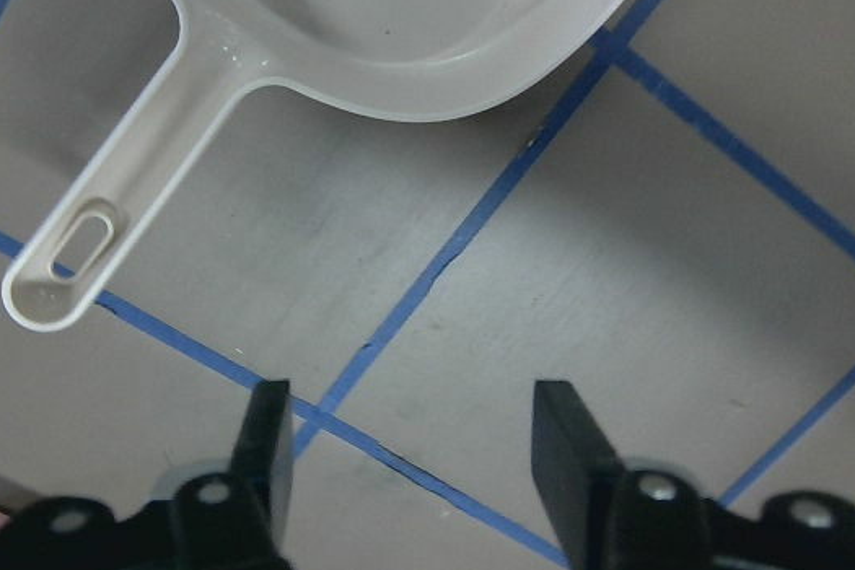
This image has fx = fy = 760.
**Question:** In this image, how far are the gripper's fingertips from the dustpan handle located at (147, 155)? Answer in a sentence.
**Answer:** The gap from the gripper tips to the dustpan handle located at (147, 155) is around 18.0 cm.

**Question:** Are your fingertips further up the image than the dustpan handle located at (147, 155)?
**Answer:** No.

